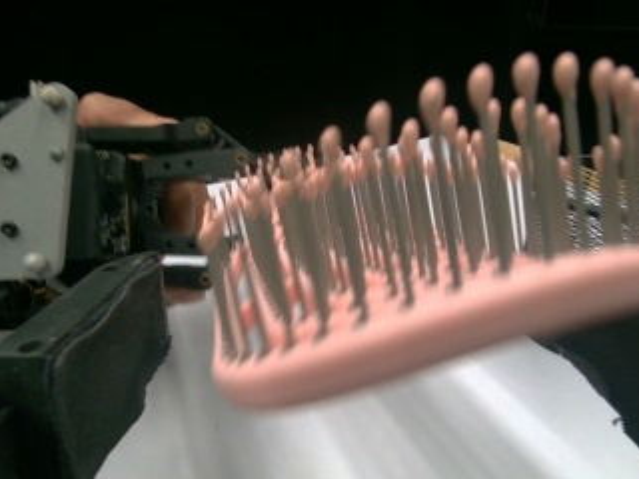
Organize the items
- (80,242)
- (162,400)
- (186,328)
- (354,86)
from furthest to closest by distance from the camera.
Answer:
(354,86)
(186,328)
(162,400)
(80,242)

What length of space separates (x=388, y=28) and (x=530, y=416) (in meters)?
1.06

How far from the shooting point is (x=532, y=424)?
8.67 inches

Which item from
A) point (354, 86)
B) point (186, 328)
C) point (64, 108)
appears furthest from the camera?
point (354, 86)

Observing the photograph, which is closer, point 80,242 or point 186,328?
point 80,242

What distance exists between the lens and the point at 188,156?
0.19m

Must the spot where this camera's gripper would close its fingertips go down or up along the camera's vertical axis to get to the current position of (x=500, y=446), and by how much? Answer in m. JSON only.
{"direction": "down", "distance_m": 0.095}

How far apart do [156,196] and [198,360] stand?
0.12m

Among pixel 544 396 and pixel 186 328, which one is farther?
pixel 186 328

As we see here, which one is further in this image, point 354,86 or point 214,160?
point 354,86

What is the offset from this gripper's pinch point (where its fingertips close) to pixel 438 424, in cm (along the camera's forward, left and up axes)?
(11.3, -5.2, -9.0)

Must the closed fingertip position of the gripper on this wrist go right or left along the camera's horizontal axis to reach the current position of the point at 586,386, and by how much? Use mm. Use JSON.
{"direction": "right", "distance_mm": 138}

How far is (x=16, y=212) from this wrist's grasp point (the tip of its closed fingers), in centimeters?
10.7

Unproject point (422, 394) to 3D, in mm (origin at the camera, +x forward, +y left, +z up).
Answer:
(242, -58, -87)

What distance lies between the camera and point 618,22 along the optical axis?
1.32 meters

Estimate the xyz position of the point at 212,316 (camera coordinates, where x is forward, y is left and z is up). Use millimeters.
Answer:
(313, 77, -55)

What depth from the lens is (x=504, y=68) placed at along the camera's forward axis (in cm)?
131.2

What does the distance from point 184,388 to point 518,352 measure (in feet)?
0.66

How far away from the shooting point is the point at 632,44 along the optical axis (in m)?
1.00

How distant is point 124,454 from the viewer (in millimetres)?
221

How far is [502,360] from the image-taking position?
25.8 centimetres

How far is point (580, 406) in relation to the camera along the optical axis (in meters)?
0.23

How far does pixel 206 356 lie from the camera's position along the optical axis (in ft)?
0.91

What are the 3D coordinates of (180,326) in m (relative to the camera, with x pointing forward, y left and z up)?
(0.305, 0.097, -0.061)

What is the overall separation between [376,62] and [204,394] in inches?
40.57

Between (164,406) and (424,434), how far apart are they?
0.470ft

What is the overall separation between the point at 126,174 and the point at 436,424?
0.635ft
